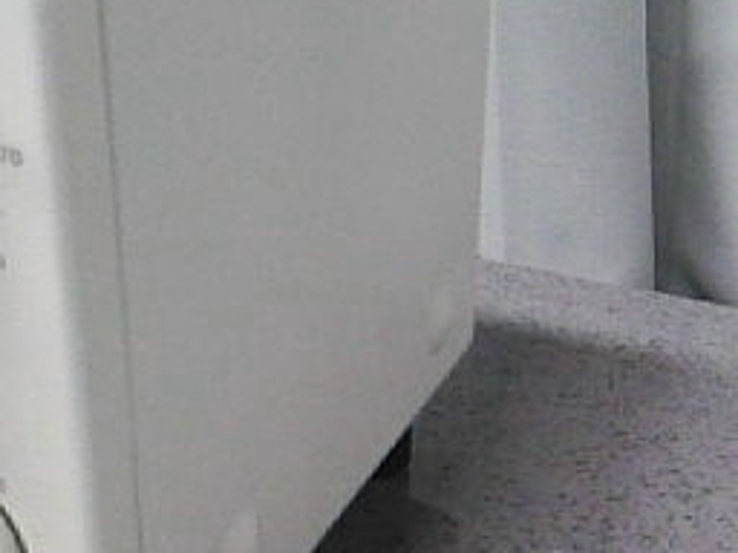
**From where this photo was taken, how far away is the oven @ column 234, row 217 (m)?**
0.263

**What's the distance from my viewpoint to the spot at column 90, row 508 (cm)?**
23.7

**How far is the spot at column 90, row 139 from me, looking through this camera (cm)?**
21.8

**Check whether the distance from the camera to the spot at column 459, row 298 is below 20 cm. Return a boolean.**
False

